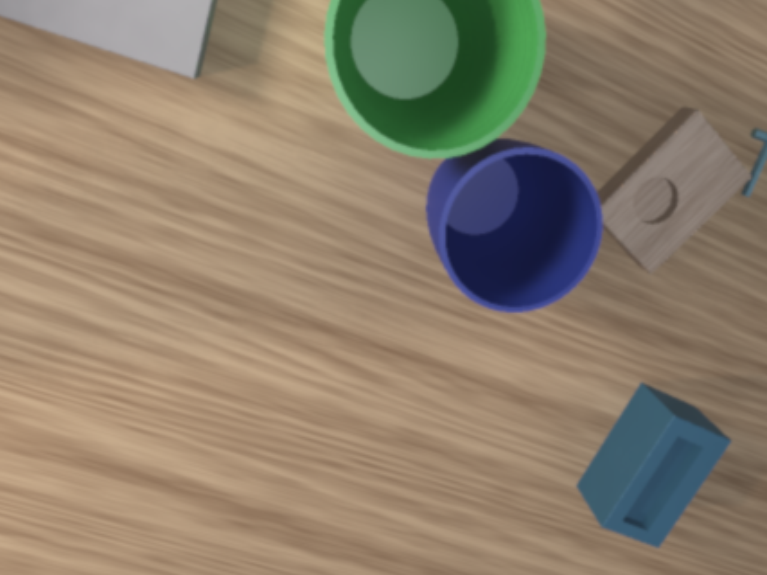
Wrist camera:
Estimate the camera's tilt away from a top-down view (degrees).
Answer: 19°
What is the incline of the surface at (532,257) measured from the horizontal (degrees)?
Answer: 84°
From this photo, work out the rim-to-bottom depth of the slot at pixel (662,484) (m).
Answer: 0.008 meters
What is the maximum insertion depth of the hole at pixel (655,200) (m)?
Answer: 0.008 meters
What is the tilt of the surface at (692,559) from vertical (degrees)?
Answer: 90°
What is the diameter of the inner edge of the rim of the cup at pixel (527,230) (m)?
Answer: 0.064 meters
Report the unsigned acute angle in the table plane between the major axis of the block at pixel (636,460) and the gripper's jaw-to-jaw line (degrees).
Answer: 62°
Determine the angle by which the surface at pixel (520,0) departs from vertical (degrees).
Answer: 8°
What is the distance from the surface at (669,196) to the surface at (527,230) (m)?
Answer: 0.086 meters
